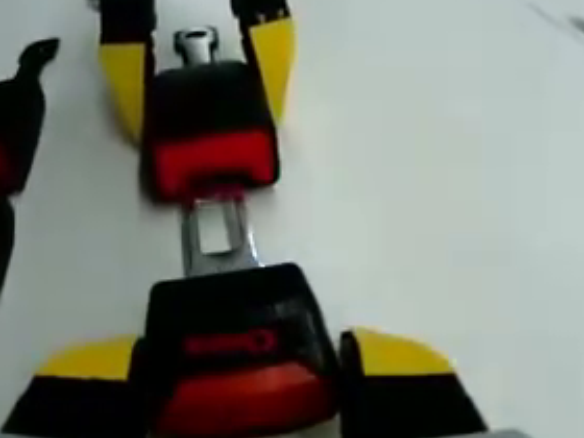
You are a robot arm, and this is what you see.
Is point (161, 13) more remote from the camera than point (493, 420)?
Yes.
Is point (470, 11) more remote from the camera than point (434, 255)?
Yes.
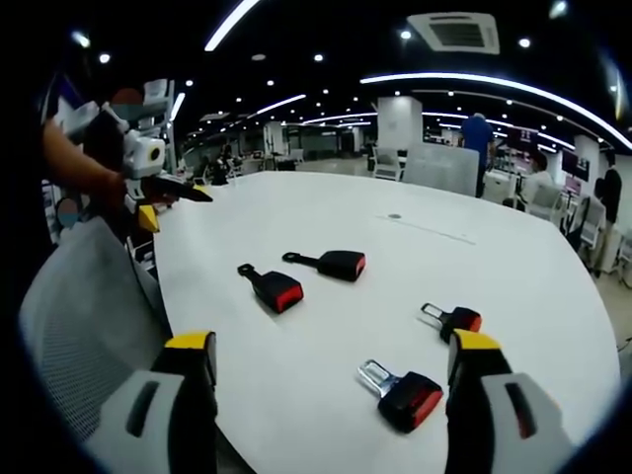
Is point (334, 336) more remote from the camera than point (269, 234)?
No.
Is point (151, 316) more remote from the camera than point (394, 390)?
Yes.
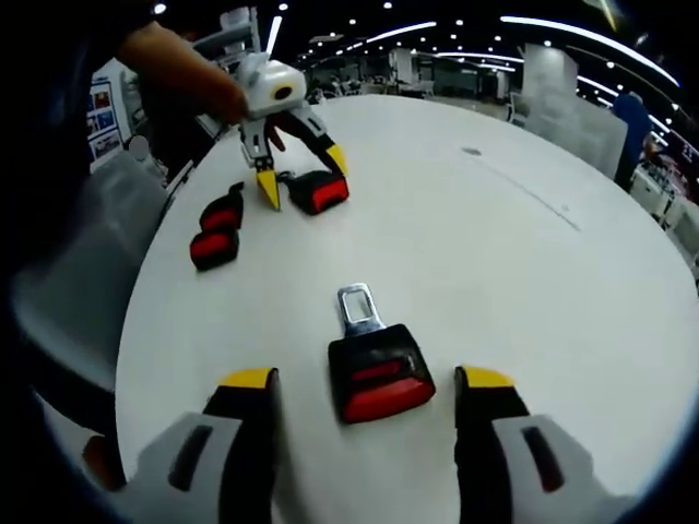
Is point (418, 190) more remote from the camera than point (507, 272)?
Yes.
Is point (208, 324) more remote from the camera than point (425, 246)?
No.
